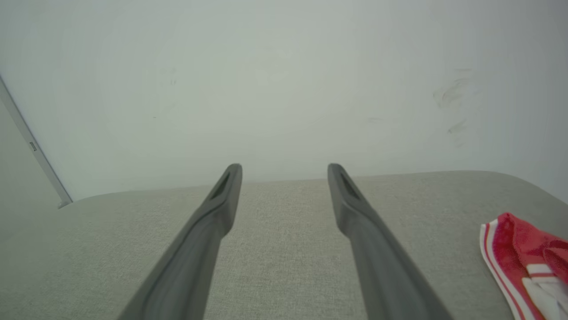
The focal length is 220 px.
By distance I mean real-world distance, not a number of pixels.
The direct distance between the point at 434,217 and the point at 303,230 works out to 19cm.
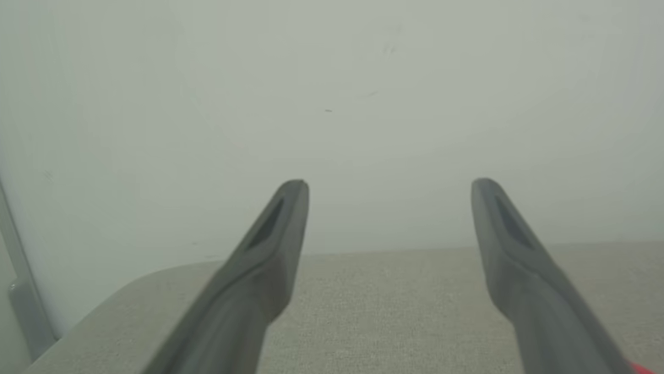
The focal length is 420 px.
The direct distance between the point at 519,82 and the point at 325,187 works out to 37cm.
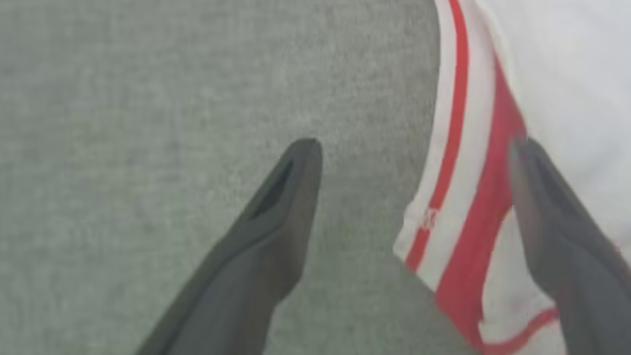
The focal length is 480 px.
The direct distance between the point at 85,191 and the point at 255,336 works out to 10cm.
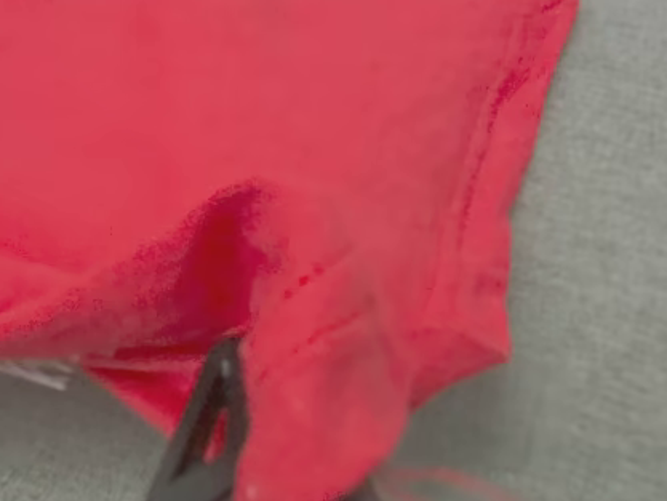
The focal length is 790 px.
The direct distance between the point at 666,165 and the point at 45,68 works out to 17cm.
